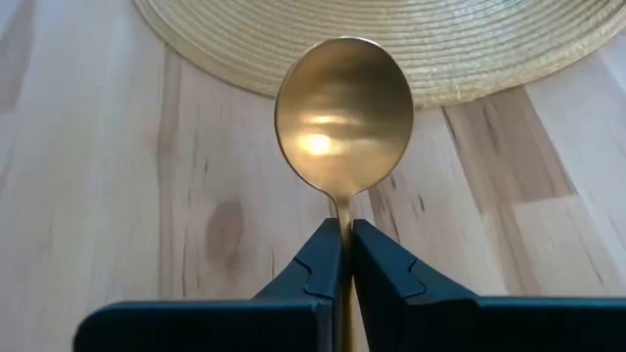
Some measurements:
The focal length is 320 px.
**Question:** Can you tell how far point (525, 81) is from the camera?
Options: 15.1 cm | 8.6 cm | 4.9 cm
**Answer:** 15.1 cm

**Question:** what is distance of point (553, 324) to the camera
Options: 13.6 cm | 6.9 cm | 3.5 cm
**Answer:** 3.5 cm

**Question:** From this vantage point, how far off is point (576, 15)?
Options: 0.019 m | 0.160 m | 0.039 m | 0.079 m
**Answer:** 0.160 m

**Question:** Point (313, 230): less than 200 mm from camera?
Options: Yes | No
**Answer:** Yes

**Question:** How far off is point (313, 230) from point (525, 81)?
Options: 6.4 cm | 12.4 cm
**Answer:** 12.4 cm

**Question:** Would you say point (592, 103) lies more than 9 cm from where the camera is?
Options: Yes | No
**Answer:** Yes

